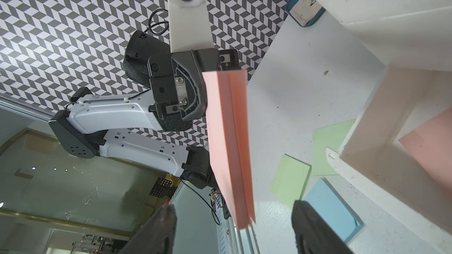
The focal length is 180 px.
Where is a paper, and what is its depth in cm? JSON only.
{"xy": [289, 182], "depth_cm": 32.9}
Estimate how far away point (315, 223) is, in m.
0.073
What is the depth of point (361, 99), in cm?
27.5
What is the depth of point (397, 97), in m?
0.203
